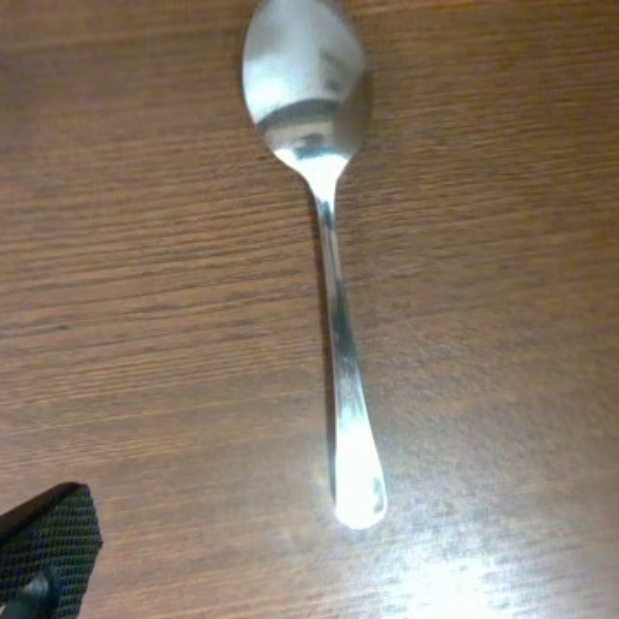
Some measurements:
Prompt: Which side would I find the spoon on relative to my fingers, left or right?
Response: Left.

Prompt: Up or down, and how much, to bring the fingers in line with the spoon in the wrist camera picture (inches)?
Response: 2.5 in up.

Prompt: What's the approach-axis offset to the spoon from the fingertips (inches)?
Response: 4.9 in.

